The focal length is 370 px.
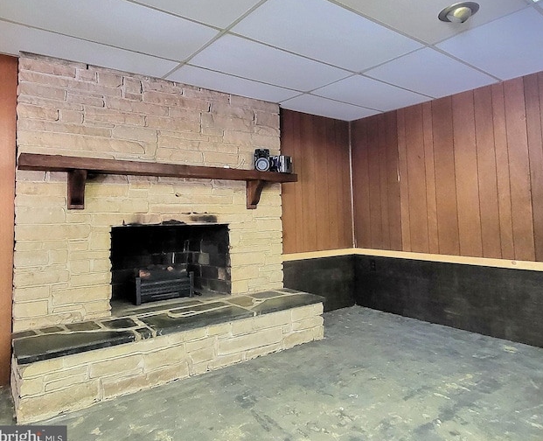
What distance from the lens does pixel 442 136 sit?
384 cm

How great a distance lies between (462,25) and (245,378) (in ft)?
9.12

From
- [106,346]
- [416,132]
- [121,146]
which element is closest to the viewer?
[106,346]

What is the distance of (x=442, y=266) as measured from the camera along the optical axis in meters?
3.84

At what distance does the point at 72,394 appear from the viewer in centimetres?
221

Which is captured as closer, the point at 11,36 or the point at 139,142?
the point at 11,36

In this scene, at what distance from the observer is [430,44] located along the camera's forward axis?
2.59 metres

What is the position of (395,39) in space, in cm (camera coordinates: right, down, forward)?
(86, -125, 253)

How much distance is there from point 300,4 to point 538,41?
5.82 feet

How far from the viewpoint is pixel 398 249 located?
4.29 metres

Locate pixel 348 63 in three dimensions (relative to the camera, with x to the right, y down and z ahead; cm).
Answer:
(62, -125, 292)

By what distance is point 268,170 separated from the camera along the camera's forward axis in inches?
145

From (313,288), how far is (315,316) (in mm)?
874

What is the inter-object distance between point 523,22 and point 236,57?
1.91 meters

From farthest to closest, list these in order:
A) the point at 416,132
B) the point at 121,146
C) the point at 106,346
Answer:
the point at 416,132
the point at 121,146
the point at 106,346

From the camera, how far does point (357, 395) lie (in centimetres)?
231

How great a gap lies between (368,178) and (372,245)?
85cm

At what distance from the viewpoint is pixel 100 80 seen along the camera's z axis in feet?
9.56

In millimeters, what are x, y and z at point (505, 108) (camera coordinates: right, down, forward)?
(2148, -1021, 3347)

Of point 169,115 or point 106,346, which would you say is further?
point 169,115

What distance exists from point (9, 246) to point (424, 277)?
382 cm

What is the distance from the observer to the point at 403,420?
2023 mm
